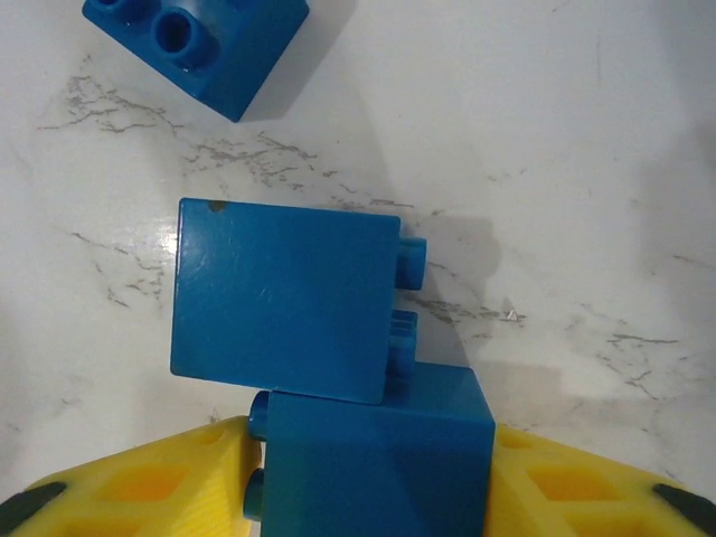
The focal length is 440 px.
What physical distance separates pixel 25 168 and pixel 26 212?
11mm

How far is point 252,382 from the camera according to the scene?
76 millimetres

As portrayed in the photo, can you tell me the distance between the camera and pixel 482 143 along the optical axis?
0.319ft

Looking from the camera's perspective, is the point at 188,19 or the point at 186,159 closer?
the point at 188,19

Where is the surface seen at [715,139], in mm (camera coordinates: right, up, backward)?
(74, 28, -91)

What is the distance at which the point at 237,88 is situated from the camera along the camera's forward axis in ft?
0.32

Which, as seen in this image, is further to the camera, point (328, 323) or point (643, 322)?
point (643, 322)

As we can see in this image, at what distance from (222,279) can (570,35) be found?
0.287ft

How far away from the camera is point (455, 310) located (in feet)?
0.33

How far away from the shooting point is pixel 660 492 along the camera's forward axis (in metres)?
0.06

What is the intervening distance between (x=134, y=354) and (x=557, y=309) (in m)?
0.10

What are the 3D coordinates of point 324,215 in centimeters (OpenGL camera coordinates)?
(-0.5, 0.9, -7.2)

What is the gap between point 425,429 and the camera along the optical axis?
0.07 meters

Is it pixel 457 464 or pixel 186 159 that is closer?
pixel 457 464

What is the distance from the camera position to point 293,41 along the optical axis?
0.10 m

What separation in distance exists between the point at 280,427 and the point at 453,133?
0.233 feet

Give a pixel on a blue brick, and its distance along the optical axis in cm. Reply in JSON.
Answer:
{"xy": [375, 442], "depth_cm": 7.4}

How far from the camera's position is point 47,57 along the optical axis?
111 mm
